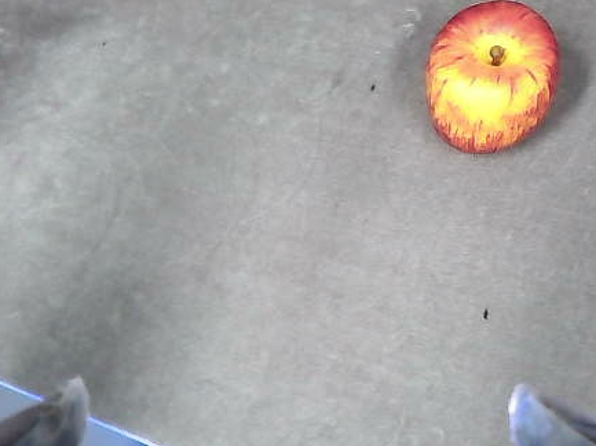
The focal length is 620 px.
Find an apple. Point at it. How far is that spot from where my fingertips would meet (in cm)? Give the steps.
Where the fingertips would meet: pixel (303, 402), depth ≈ 13.4 cm
Apple: pixel (493, 58), depth ≈ 31.5 cm
Forward = object depth - fingertip depth = 31.5 - 13.4 = 18.1 cm
Right of the fingertips ≈ 9.6 cm
Down from the fingertips ≈ -14.0 cm
Straight-line distance = sqrt(forward^2 + right^2 + down^2) = sqrt(18.1^2 + 9.6^2 + (-14.0)^2) = 24.8 cm
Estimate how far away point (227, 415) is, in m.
0.357
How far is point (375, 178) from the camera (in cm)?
37.9
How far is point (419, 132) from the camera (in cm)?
38.0
